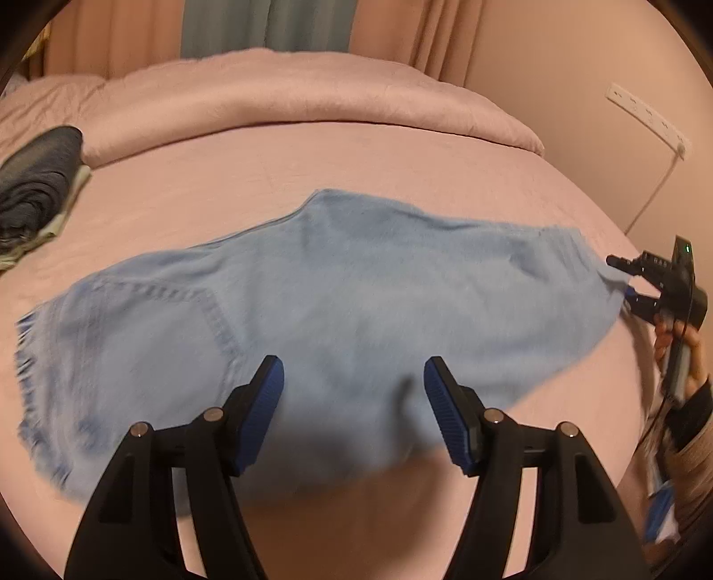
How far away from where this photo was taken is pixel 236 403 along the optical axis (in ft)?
0.260

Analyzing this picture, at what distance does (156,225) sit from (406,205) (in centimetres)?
24.8

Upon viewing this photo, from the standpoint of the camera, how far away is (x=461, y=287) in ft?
0.696

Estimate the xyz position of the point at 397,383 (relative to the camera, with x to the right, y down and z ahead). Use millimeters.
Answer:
(24, 54, 151)

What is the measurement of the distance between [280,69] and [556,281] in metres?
0.723

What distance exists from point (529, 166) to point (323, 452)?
716 mm

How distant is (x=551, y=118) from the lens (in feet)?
2.613

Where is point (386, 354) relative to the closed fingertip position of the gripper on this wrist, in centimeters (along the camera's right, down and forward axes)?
(1.8, 0.4, 3.2)

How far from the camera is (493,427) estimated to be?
0.220 feet

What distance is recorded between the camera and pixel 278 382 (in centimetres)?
10.8

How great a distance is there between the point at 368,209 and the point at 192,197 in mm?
193

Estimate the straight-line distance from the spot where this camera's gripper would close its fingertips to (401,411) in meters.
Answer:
0.042

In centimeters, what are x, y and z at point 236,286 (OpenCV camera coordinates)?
(-8.1, -0.3, 17.3)

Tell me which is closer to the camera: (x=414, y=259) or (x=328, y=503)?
(x=328, y=503)

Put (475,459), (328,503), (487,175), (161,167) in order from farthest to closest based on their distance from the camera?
(487,175) → (161,167) → (328,503) → (475,459)

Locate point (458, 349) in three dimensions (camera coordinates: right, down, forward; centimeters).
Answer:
(6.9, 4.0, 17.4)

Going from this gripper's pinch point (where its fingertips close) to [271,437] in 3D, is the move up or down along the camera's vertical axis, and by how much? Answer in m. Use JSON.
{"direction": "down", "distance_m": 0.039}

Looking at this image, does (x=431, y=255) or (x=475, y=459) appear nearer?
(x=475, y=459)

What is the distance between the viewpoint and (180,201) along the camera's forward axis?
24.0 centimetres

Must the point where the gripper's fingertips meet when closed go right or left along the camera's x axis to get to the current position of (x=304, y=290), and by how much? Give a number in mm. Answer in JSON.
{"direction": "left", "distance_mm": 35}

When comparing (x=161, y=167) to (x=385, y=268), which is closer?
(x=385, y=268)

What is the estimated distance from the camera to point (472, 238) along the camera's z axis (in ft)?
0.855

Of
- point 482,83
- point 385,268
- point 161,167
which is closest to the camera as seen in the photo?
point 385,268

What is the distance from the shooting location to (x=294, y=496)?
10.2 centimetres

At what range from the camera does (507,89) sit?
926 mm

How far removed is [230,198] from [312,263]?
0.135m

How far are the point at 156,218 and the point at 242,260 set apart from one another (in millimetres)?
137
